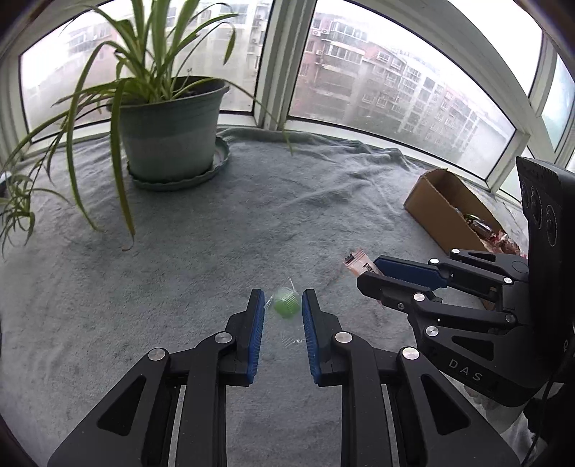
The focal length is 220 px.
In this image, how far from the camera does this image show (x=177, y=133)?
18.6cm

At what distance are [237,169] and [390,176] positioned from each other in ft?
0.912

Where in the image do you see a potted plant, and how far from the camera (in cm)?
(172, 140), 19.1 cm

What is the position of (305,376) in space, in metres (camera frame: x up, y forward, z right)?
(-0.104, 0.144, 0.017)

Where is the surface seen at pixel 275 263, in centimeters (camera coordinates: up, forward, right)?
(-2.2, 20.5, -0.8)

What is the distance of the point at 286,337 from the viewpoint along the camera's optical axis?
160 mm

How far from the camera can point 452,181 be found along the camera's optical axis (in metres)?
0.341

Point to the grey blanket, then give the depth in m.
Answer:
(215, 251), 0.199 m

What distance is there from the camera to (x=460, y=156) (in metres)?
0.499

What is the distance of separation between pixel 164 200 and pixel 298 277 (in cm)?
17.2

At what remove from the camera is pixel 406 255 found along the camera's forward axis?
0.246m

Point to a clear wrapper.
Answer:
(286, 305)

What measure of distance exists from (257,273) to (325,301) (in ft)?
0.213

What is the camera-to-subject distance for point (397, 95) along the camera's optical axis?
1.193 ft

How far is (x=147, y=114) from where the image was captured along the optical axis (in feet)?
0.499

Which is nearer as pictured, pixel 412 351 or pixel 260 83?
pixel 412 351

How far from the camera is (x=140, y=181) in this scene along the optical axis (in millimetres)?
218

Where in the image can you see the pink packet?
(357, 262)

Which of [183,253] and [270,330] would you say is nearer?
[270,330]

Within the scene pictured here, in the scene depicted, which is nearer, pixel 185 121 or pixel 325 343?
pixel 325 343

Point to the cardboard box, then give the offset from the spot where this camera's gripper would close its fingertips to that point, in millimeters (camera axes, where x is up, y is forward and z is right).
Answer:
(442,208), offset (78, 118, 222)
